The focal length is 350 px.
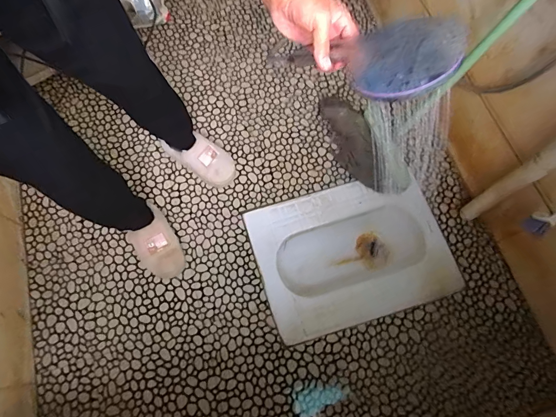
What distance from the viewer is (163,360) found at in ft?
3.008

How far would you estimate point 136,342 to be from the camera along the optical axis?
932mm

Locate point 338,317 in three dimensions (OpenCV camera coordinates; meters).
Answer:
(0.171, 0.313, 0.993)

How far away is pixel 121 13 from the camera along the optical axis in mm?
593

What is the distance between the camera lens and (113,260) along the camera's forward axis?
101.6 cm

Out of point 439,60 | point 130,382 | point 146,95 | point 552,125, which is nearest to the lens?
point 439,60

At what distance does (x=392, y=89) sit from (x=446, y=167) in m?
0.921

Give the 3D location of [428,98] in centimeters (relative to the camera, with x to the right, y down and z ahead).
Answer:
(46.6, -34.0, 111.2)

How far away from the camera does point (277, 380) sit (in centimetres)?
91.7

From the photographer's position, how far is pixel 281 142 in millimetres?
1190

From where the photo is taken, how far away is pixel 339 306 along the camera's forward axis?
100.7 cm

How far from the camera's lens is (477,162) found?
3.468 feet

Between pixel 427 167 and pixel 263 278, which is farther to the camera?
pixel 427 167

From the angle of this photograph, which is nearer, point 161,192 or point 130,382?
point 130,382

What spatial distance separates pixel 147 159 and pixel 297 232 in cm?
54.1

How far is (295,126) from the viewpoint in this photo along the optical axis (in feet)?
3.971

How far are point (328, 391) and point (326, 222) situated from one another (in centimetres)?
47.7

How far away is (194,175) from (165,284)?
36.0cm

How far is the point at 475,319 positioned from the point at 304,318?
19.42 inches

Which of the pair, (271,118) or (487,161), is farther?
(271,118)

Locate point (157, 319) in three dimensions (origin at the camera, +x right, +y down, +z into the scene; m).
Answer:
(-0.338, 0.311, 0.956)

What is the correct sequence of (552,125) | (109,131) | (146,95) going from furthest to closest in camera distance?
(109,131) → (552,125) → (146,95)

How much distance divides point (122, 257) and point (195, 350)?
0.351m
